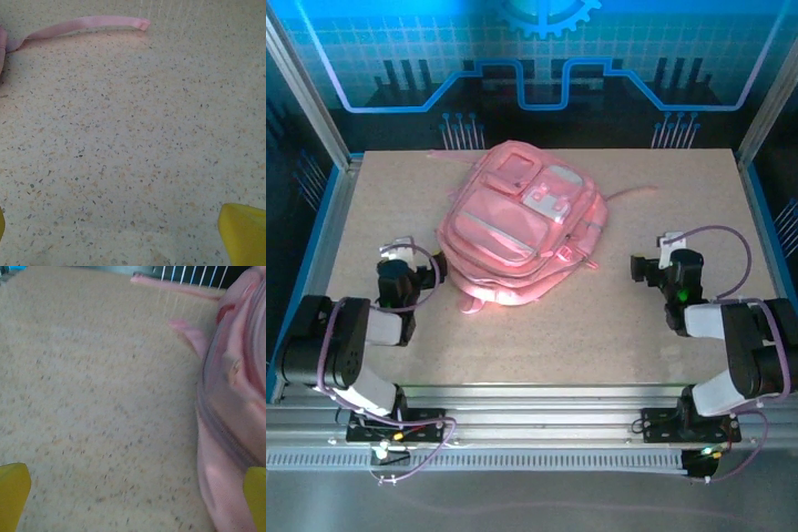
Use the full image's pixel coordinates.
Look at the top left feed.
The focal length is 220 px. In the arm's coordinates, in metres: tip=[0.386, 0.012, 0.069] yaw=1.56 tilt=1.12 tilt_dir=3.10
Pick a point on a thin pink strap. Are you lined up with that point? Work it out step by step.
Thin pink strap: at (84, 25)
Going straight down, the gripper lands at: (104, 244)
Error right in the image ≈ -0.029 m
Error up in the image ≈ 0.266 m
Image right, in the arm's axes = (cos(yaw), sin(yaw)) = (cos(1.56), sin(1.56)) = (0.011, 1.000)
Image up, in the arm's axes = (-sin(yaw), cos(yaw)) = (-1.000, 0.011)
Move = error right * image right + error up * image up = -0.029 * (0.011, 1.000) + 0.266 * (-1.000, 0.011) = (-0.266, -0.026) m
Goal = tip + move = (0.386, 0.012) + (-0.266, -0.026) = (0.120, -0.014) m
Length of the move = sqrt((-0.266)^2 + (-0.026)^2) = 0.267 m
Lined up (within 0.02 m)? 0.267 >= 0.02, so no
